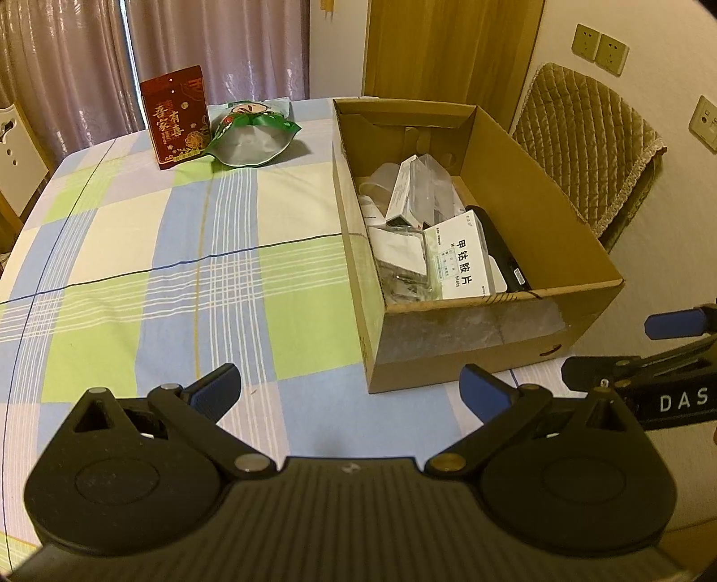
What's the camera depth reading for the cardboard box at (471, 354)?
23.5 centimeters
ok so the table at (135, 278) and the green pouch at (251, 134), which one is further away from the camera in this shot
the green pouch
How far is the point at (599, 167) from where the picture was taken?
53.2 centimeters
Tell me the distance from the viewpoint to the point at (546, 266).
30.3 centimeters
